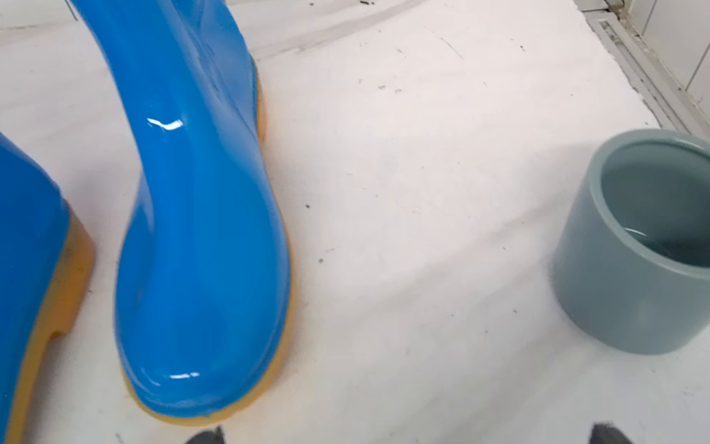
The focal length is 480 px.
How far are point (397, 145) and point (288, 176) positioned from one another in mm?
76

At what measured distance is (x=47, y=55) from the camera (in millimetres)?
427

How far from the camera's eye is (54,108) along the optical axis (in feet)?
1.25

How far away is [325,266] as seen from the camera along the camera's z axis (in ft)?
0.90

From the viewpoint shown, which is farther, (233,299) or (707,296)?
(233,299)

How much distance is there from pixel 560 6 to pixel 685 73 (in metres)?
0.12

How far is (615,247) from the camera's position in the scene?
0.18 meters

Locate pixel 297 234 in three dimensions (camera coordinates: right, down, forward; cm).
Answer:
(-3.2, 0.6, 28.9)

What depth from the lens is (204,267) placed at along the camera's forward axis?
0.22 m

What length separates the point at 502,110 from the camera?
337mm

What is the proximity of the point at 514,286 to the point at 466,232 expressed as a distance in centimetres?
4.1

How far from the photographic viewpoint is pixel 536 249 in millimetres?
268

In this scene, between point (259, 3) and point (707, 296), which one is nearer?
point (707, 296)

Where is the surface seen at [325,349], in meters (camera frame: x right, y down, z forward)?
(-0.013, 0.058, 0.247)

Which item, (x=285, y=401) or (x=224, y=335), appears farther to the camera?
(x=285, y=401)

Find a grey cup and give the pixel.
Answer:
(667,241)

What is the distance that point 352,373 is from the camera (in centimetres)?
23.8

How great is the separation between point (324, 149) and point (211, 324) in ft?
0.50

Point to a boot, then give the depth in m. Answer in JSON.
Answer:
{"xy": [197, 204], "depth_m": 0.218}
